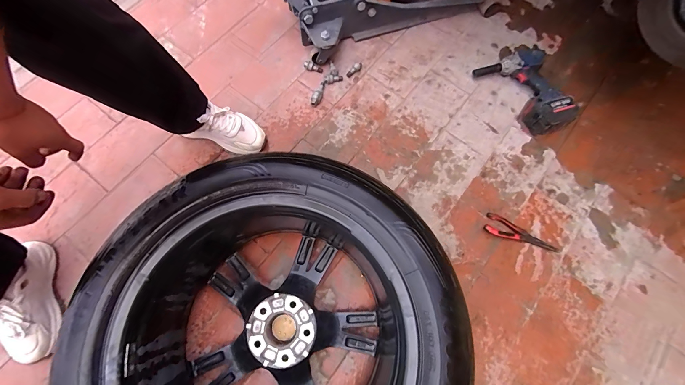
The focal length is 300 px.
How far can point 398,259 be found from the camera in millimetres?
556

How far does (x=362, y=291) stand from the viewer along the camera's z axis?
76.2 centimetres

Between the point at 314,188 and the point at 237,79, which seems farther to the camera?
the point at 237,79

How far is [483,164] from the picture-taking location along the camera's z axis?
883mm

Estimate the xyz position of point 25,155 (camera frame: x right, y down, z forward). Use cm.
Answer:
(-47.3, -5.5, 44.9)

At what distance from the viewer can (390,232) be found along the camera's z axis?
0.57 meters

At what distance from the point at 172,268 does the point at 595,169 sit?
1.15m

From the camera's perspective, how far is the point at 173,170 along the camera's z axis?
34.19 inches

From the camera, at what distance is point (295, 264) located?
751mm

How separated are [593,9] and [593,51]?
0.15 m

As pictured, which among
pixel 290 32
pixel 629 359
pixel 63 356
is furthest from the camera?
pixel 290 32

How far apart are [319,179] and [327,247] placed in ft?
0.77

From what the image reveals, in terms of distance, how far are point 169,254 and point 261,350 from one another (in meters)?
0.28

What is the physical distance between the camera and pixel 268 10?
104.3 cm

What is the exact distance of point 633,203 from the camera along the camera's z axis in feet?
2.88

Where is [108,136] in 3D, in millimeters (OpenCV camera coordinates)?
(-697, -168, 899)

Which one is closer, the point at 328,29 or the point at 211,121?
the point at 211,121

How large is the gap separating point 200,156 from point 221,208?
376 mm

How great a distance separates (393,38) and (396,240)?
0.77 meters

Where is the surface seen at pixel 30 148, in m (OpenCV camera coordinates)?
(-0.466, -0.065, 0.450)

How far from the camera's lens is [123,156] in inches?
34.86

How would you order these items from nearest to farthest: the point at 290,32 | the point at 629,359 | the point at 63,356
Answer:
the point at 63,356
the point at 629,359
the point at 290,32

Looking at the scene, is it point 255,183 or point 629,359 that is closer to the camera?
point 255,183
